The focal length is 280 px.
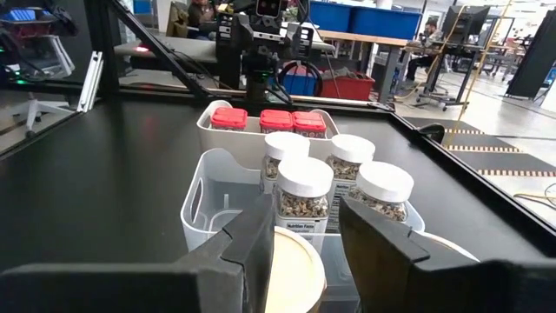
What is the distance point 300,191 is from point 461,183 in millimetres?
410

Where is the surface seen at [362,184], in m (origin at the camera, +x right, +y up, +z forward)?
(0.066, -0.021, 0.225)

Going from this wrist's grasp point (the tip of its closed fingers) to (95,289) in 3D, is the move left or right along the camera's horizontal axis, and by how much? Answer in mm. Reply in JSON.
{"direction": "left", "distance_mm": 34}

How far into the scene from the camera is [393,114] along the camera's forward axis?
79.6cm

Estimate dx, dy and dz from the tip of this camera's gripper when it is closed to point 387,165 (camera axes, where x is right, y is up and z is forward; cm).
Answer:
(8.1, 1.2, 13.0)

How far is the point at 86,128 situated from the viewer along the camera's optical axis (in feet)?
1.675

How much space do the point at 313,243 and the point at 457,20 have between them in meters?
4.812

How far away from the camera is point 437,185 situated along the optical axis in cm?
47.1

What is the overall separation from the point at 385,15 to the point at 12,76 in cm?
257.0

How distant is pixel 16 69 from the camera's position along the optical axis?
68.5cm

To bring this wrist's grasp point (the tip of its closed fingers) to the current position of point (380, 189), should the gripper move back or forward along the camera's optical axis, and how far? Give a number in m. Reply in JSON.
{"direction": "forward", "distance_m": 0.105}

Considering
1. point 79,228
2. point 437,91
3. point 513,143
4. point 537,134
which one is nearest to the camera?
point 79,228

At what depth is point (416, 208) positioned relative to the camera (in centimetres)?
40.1

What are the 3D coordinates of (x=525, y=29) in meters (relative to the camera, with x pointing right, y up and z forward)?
(3.774, 1.976, 4.301)

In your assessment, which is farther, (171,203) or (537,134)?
(537,134)

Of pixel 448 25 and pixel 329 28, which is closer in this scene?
pixel 329 28

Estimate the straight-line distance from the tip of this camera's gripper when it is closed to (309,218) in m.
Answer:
0.117

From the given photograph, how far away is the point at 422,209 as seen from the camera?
39.7 centimetres

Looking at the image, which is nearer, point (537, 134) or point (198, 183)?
point (198, 183)

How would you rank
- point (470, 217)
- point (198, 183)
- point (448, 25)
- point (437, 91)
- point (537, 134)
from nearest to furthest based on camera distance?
1. point (198, 183)
2. point (470, 217)
3. point (537, 134)
4. point (448, 25)
5. point (437, 91)

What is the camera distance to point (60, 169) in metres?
0.384

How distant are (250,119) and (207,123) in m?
0.090

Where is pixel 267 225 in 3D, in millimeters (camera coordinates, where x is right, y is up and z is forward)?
(-4, -20, 82)

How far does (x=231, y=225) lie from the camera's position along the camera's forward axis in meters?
0.076

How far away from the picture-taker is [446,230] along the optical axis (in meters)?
0.358

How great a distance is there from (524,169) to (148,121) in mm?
3201

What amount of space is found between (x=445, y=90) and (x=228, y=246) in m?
5.217
